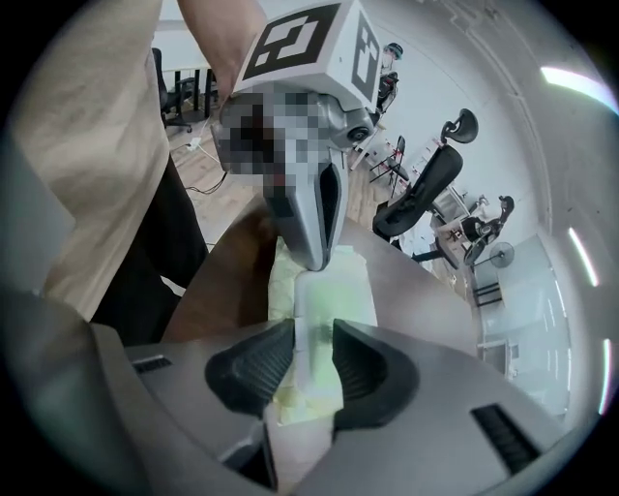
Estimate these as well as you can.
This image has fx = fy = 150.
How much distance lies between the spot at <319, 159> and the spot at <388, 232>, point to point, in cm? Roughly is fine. Best guess: 89 cm.
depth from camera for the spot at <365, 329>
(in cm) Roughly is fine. 9 cm, roughly.
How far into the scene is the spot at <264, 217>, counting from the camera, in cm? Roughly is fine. I'd estimate 20 cm.
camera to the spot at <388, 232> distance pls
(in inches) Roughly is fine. It's about 34 in away.
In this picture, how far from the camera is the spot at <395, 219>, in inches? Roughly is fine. Depth: 33 in.
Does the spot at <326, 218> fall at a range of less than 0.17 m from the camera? Yes
